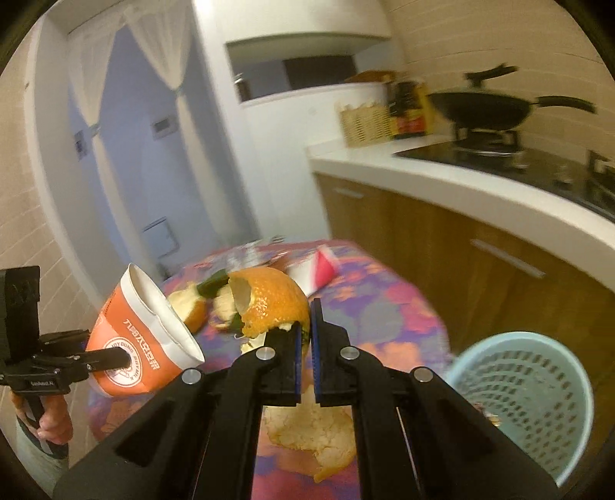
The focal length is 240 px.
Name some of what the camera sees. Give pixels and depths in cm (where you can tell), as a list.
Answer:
- big curled orange peel (268, 303): 10.1 cm
- pale blue perforated plastic basket (530, 400)
- black wok (484, 103): 33.0 cm

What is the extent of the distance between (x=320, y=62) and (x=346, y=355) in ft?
4.443

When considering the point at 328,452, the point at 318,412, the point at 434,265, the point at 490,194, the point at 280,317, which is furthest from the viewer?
the point at 434,265

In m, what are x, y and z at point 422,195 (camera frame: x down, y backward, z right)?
(-0.103, -0.397, 0.215)

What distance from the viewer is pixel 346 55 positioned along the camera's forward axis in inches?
38.63

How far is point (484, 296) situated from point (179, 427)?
47.5cm

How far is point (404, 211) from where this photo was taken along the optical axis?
0.488 metres

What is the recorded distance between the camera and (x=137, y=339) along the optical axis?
147mm

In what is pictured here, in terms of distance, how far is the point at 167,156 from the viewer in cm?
175.1

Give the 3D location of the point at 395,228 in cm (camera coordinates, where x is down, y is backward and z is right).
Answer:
(-5.3, -54.8, 21.6)

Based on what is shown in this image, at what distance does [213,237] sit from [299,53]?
6.021 feet

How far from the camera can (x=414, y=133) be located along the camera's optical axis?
0.806 metres

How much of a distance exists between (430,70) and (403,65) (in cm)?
15.6

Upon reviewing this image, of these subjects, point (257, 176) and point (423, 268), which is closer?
point (423, 268)

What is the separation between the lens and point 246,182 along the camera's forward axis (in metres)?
0.752

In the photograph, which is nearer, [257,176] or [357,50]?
[257,176]

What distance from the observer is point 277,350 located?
0.084 meters

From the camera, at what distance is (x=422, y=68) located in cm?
70.2
